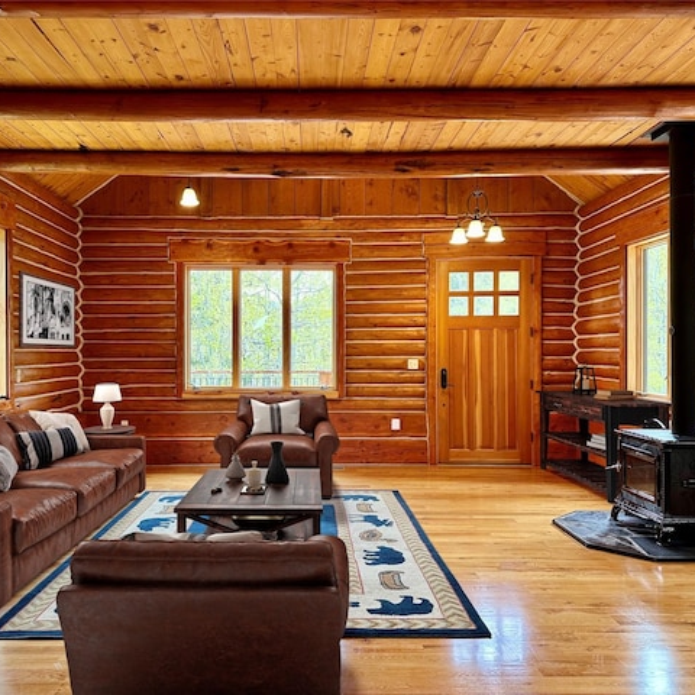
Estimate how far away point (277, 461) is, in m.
4.438
